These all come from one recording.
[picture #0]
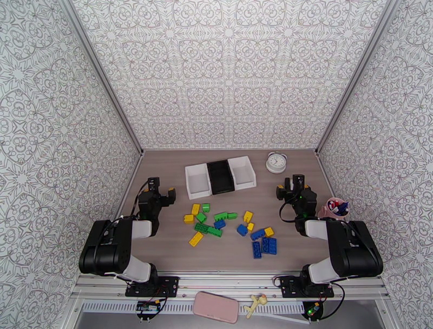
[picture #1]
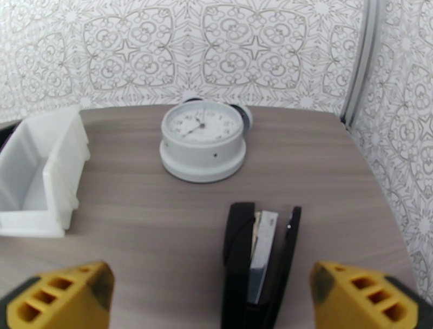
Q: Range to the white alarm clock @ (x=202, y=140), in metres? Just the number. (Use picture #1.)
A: 0.251
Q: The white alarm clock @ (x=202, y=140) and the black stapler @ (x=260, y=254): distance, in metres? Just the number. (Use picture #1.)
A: 0.136
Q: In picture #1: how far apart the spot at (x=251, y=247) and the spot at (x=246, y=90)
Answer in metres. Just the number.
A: 0.334
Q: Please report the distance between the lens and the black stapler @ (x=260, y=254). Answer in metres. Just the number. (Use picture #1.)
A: 0.179
